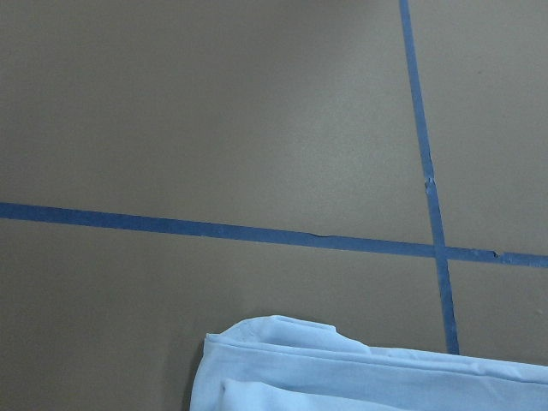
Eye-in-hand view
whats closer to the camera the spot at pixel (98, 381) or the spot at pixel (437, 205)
The spot at pixel (98, 381)
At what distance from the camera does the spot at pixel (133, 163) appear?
27.5 cm
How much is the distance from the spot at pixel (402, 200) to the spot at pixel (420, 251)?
4.2 cm
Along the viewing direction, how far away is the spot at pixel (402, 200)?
31.3 cm
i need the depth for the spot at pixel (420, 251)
30.0 cm
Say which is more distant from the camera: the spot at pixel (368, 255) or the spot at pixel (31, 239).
The spot at pixel (368, 255)
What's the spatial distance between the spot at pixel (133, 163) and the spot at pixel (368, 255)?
17.9 cm
